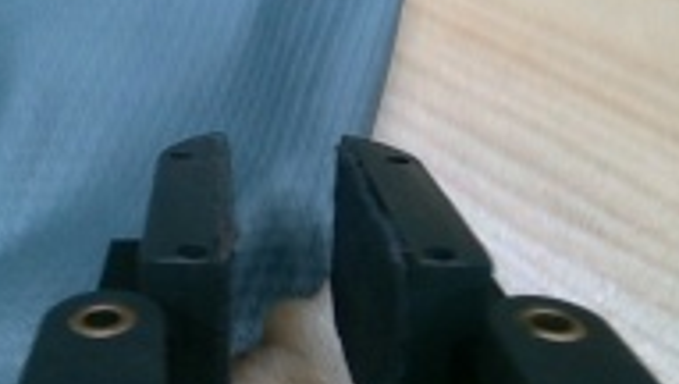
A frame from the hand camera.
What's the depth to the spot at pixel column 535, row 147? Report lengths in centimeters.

I'd say 15 cm.

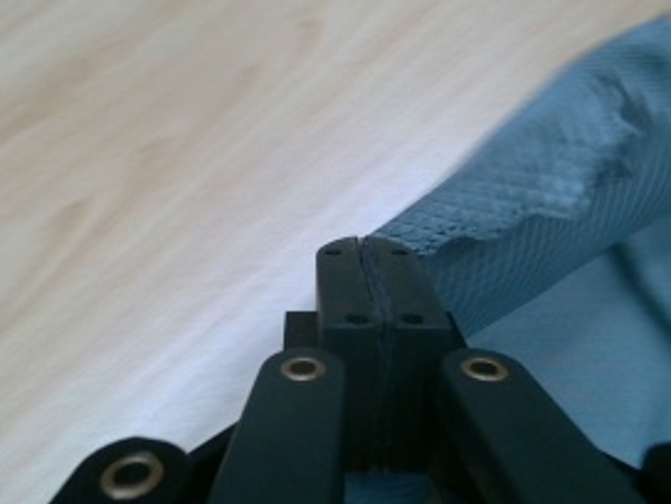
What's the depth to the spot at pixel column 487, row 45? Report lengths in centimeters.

I'd say 21 cm.

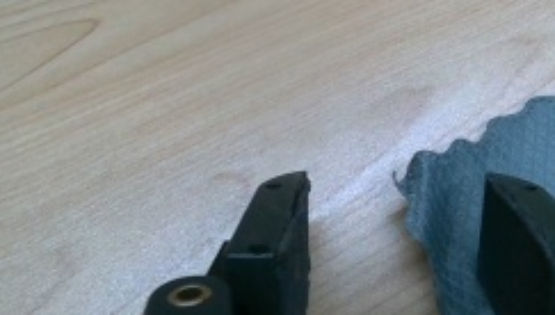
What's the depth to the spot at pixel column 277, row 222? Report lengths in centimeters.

I'd say 8 cm.

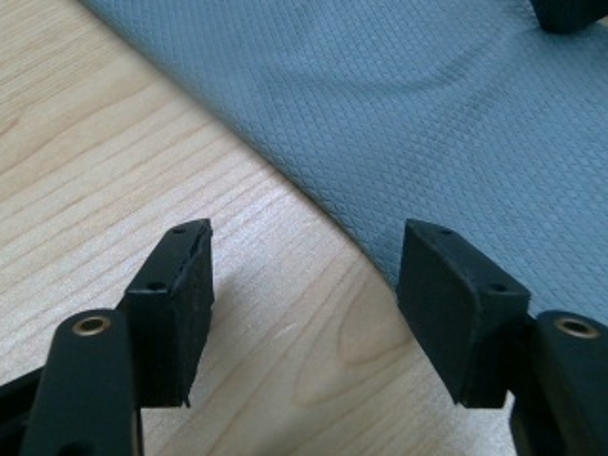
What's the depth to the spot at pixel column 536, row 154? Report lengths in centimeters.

I'd say 13 cm.

